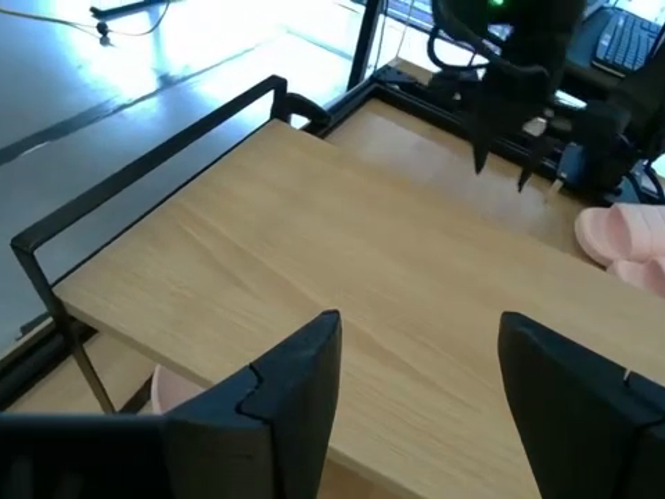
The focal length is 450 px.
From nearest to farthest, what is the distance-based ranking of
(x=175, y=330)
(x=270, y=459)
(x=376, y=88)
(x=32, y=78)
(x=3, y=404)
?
1. (x=270, y=459)
2. (x=175, y=330)
3. (x=3, y=404)
4. (x=376, y=88)
5. (x=32, y=78)

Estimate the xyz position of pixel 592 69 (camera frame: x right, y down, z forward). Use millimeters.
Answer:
(535, -371, 880)

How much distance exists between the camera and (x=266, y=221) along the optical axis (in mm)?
251

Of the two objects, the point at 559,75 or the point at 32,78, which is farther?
the point at 32,78

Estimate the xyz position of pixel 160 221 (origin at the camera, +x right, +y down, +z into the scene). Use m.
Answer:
(-0.087, -0.014, 0.235)

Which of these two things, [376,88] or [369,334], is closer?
[369,334]

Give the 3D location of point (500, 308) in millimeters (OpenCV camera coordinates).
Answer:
(93, 33, 241)

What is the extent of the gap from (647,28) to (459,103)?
3.170 ft

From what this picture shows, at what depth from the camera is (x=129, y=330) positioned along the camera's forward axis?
184mm

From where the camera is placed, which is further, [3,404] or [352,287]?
[3,404]

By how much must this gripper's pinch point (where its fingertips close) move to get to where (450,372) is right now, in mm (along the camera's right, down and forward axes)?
(36, 37, 98)

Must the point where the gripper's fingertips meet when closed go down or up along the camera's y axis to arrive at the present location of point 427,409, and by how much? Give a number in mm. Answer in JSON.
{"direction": "down", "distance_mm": 49}

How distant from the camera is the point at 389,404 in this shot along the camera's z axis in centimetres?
18.9

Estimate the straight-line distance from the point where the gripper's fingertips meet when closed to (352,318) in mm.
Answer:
107

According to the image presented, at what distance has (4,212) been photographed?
1527 millimetres

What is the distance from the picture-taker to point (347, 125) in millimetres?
647

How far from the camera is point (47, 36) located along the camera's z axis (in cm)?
231.5

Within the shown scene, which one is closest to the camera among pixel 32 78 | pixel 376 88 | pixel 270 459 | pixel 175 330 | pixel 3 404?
pixel 270 459

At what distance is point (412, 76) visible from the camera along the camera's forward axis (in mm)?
768

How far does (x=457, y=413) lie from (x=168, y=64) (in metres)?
2.585

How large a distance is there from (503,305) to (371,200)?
10.3 centimetres

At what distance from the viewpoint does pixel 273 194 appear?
270mm

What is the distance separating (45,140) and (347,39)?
187.6 cm

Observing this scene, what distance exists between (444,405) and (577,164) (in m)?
0.591

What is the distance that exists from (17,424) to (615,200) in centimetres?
72.9

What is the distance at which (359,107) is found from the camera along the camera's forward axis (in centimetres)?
68.9

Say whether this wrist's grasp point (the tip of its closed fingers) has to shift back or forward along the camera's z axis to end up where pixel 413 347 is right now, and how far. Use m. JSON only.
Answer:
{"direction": "forward", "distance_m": 0.103}
